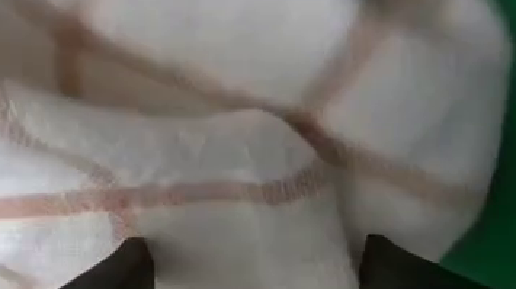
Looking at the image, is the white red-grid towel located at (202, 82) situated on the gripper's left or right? Left.
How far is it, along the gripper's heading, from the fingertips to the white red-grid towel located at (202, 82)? Roughly 26 mm.
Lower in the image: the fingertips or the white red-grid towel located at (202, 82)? The fingertips.
